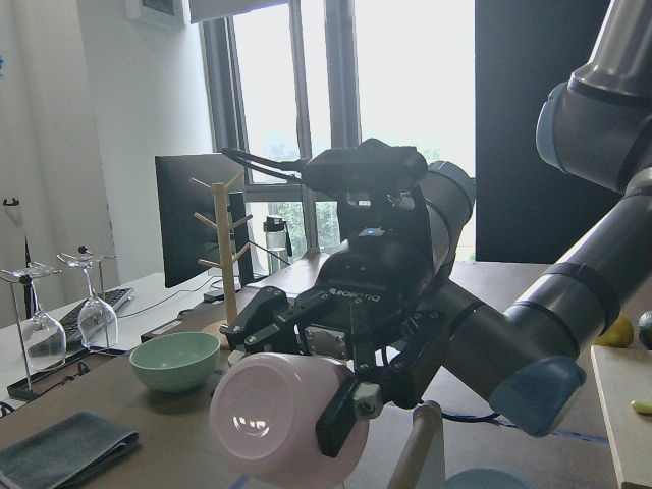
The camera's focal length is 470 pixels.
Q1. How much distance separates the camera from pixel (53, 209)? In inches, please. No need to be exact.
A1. 98

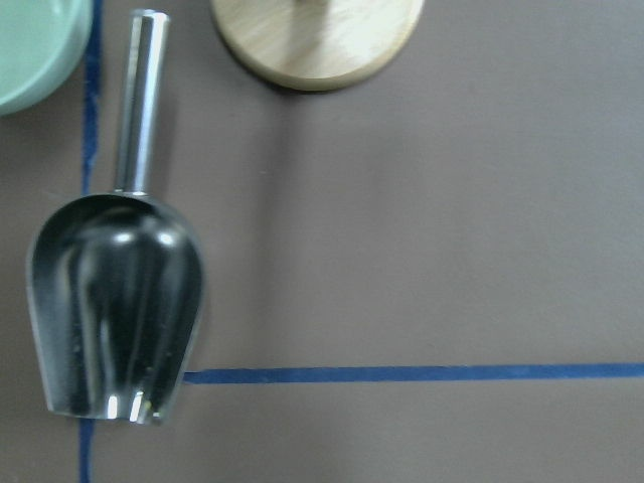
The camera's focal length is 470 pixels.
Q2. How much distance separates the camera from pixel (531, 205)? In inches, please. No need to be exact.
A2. 12

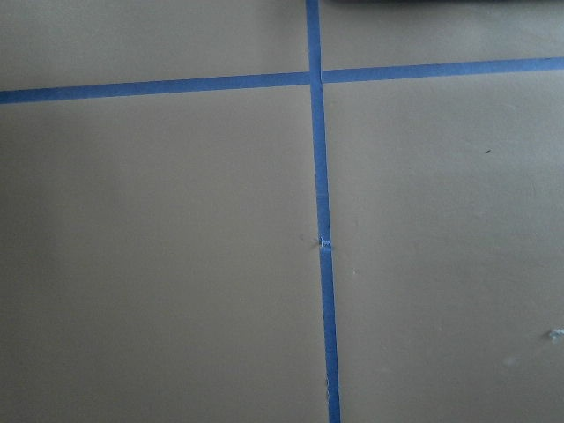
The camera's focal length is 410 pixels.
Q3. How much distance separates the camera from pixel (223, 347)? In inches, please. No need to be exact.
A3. 14

